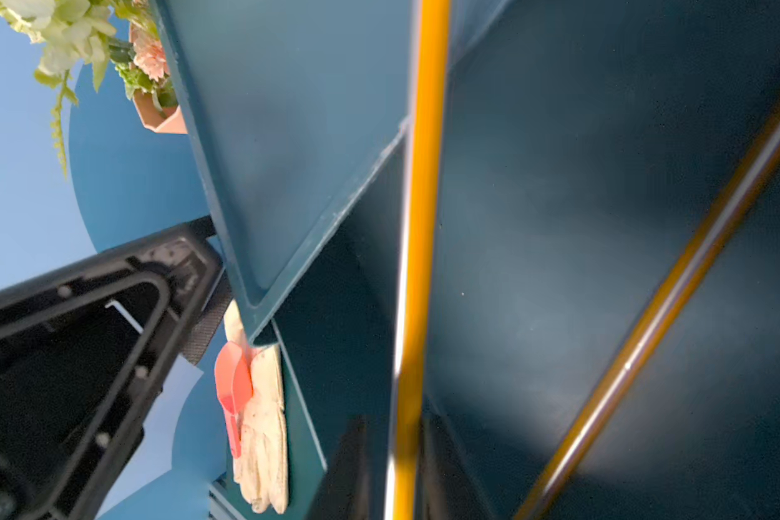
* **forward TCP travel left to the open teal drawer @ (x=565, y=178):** 70mm.
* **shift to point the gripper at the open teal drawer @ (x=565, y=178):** 55mm to the right, 35mm up.
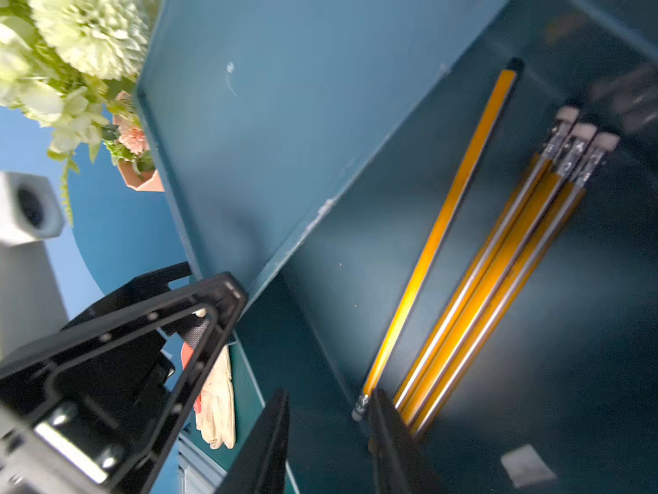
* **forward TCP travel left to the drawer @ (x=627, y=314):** 28mm.
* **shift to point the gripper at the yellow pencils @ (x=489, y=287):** 71mm to the right, 13mm up.
